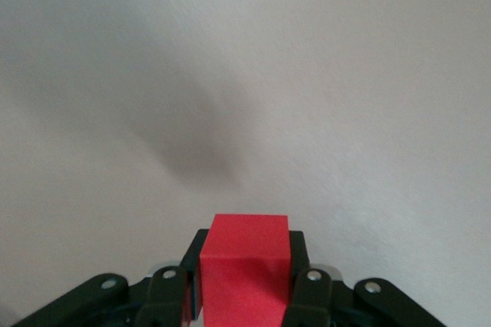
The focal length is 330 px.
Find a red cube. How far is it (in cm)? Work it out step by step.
Position in the image: (246, 252)
Edges: (201, 272), (289, 272)
Apparent span = 289 − 201 = 88 px
Physical span ≈ 3.4 cm
Depth = focal length × physical span ÷ apparent span = 330 × 3.4 ÷ 88 = 12.8 cm
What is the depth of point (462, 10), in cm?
21.7
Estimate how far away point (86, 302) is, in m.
0.100
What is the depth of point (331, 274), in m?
0.223
